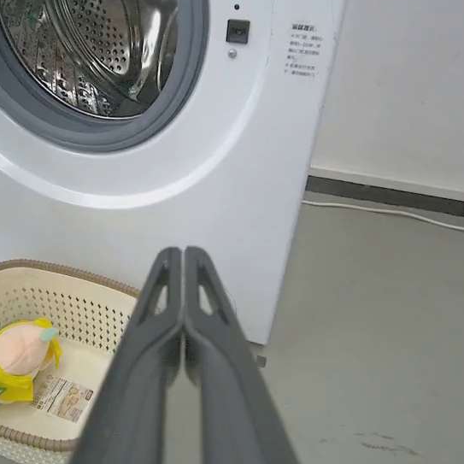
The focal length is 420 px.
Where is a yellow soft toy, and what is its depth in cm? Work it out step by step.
Pixel: (14, 355)
Endpoints: (5, 326), (12, 400)
Apparent span = √((12 - 5)² + (400 - 326)²) = 74 px
True span ≈ 9.6 cm
Depth = focal length · true span / apparent span = 420 · 9.6 / 74 = 54.5 cm
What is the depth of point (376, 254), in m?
0.89
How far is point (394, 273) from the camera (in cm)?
84.3
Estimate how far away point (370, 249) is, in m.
0.91
